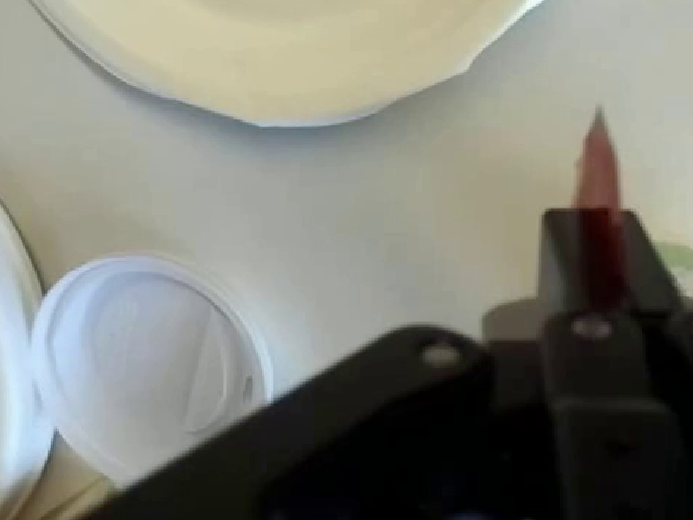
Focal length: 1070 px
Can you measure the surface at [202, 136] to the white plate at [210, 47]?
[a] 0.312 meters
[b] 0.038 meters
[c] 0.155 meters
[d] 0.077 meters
[b] 0.038 meters
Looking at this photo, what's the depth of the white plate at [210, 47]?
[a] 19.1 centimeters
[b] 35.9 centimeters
[b] 35.9 centimeters
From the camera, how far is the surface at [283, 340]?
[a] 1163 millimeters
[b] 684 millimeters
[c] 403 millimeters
[c] 403 millimeters
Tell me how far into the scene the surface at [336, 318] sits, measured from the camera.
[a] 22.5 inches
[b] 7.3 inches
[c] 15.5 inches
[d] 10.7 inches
[c] 15.5 inches
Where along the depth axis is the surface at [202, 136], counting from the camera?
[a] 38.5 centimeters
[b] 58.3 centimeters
[a] 38.5 centimeters
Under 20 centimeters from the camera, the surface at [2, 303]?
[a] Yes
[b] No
[b] No
